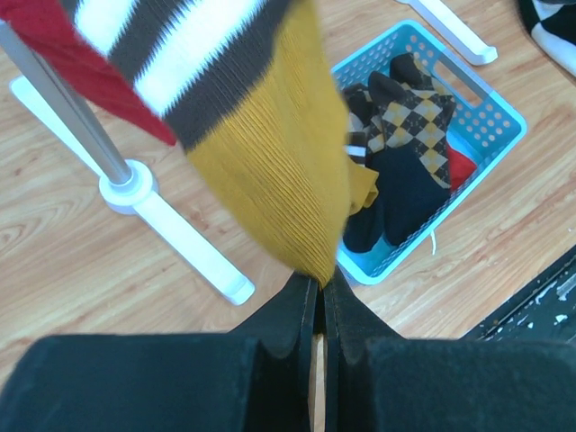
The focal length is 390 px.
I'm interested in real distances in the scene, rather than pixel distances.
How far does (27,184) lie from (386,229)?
413 mm

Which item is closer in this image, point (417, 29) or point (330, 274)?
point (330, 274)

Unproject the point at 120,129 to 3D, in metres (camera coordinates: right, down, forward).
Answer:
(-0.204, -0.106, 0.494)

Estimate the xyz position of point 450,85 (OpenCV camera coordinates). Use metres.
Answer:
(0.224, -0.179, 0.518)

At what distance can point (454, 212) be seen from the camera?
492 mm

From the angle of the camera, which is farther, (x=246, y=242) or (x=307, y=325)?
(x=246, y=242)

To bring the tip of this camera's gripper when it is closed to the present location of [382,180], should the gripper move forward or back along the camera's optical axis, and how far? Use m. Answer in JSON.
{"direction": "forward", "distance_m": 0.293}

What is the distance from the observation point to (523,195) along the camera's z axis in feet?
1.667

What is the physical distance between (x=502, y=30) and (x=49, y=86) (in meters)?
0.646

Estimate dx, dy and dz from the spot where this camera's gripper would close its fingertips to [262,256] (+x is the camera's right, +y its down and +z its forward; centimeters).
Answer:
(-4.0, 2.7, 30.6)

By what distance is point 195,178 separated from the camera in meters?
0.481

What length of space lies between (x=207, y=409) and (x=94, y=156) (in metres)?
0.385

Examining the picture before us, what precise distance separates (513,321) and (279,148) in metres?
0.474

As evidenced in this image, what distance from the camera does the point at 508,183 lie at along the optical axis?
1.683ft

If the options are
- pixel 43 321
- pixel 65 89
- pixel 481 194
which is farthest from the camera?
pixel 481 194

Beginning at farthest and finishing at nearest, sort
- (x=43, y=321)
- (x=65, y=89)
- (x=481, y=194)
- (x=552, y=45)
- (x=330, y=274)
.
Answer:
(x=552, y=45) → (x=481, y=194) → (x=43, y=321) → (x=65, y=89) → (x=330, y=274)

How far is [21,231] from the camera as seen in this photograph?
1.458 ft

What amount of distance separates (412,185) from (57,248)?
395 mm

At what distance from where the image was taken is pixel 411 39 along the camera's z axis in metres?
0.477

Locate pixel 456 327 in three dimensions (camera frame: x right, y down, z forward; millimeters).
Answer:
(201, 132, 444)

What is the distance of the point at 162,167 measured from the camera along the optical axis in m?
0.481

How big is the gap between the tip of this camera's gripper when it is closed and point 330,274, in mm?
31

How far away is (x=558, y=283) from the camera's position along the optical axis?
471 millimetres

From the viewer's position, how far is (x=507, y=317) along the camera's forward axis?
45.3cm

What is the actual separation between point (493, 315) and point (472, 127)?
24.4cm

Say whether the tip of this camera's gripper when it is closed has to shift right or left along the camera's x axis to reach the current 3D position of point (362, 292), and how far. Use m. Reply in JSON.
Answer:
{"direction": "right", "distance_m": 0.076}

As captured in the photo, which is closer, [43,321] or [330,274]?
[330,274]
